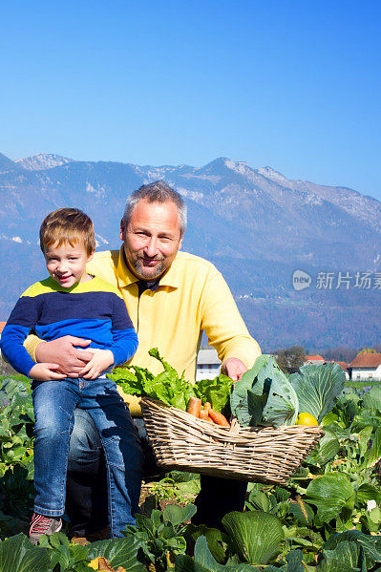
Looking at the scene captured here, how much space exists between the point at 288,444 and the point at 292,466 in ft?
0.33

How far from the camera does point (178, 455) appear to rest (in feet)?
8.35

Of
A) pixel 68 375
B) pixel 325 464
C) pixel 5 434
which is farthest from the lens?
pixel 5 434

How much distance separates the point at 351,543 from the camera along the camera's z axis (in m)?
2.51

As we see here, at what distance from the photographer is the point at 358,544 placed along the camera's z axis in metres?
2.53

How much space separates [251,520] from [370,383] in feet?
18.1

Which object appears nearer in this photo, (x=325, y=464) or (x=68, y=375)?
(x=68, y=375)

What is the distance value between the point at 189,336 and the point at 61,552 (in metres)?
1.61

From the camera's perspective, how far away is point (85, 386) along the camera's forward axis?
3358 millimetres

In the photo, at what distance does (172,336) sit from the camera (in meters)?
4.05

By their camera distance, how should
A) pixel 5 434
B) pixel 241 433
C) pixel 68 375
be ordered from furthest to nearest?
1. pixel 5 434
2. pixel 68 375
3. pixel 241 433

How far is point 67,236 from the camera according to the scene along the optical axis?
3.31m

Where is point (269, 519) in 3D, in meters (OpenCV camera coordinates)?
(0.30, 0.88, 2.62)

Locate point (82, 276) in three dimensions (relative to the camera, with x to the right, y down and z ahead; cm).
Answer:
(-56, -5, 359)

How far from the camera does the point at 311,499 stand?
3.51 m

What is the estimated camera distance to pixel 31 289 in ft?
11.4

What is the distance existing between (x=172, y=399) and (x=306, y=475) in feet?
4.43

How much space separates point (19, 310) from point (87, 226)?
526 millimetres

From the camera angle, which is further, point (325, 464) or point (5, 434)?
point (5, 434)

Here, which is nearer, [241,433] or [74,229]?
[241,433]

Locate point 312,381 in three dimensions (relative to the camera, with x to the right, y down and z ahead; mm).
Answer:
(676, 529, 3856)

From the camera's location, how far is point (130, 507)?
337 centimetres

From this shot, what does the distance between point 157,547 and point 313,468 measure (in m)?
1.33
